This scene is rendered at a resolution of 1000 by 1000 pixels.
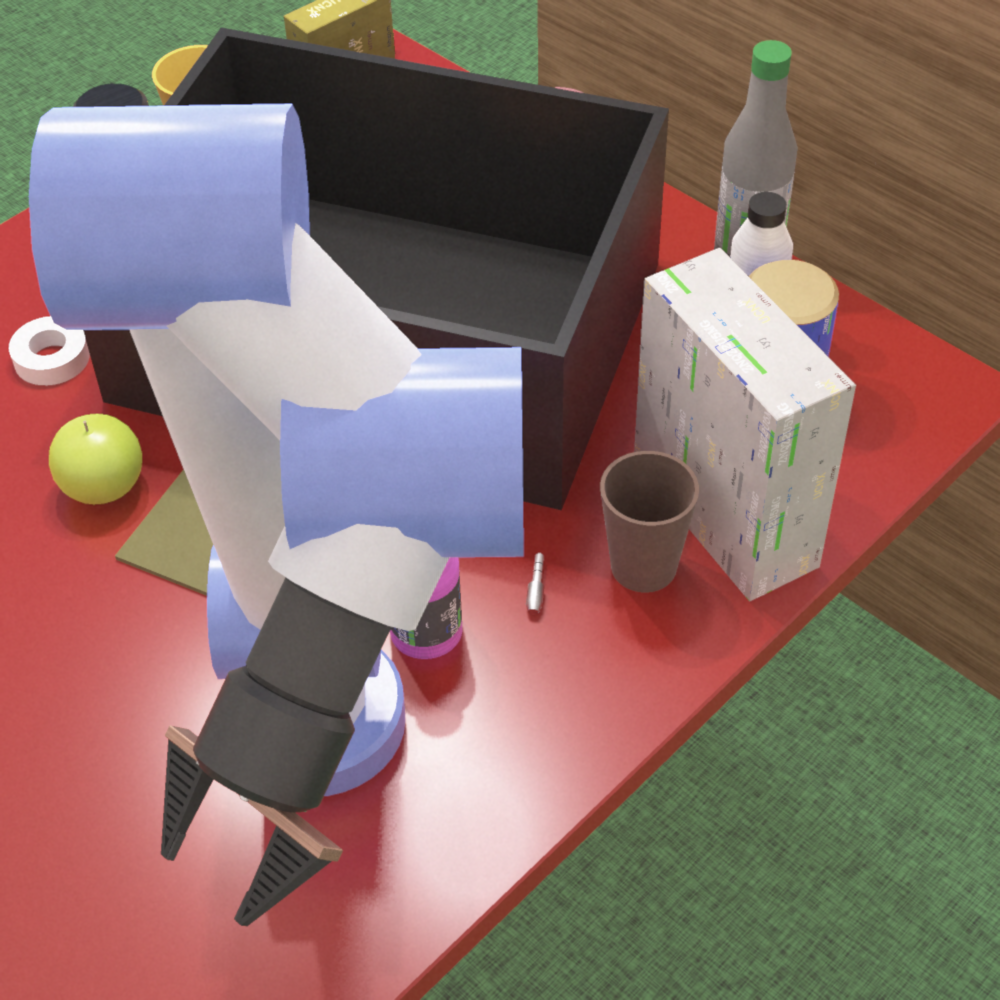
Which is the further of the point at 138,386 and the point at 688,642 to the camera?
the point at 138,386

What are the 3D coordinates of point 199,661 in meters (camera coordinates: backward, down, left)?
(-1.267, 0.119, 0.221)

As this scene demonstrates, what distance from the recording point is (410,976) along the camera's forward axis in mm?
1105

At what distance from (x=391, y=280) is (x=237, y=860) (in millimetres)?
576

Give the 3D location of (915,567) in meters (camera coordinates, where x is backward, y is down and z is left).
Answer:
(-2.143, 0.084, -0.517)

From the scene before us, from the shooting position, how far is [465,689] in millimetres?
1247

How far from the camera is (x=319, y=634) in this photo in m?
0.749

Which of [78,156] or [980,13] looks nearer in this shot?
[78,156]

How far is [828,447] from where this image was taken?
47.20 inches

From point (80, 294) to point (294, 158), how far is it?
0.109 meters

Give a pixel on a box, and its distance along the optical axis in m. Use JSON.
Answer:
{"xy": [742, 418], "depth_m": 1.185}

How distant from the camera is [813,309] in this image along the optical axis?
1.339 meters

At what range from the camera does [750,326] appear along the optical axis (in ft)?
3.934

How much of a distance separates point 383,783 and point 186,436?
0.418 meters

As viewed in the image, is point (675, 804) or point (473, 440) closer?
point (473, 440)

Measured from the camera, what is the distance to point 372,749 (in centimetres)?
117.7

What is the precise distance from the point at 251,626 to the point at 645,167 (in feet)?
1.717

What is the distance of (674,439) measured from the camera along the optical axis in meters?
1.298
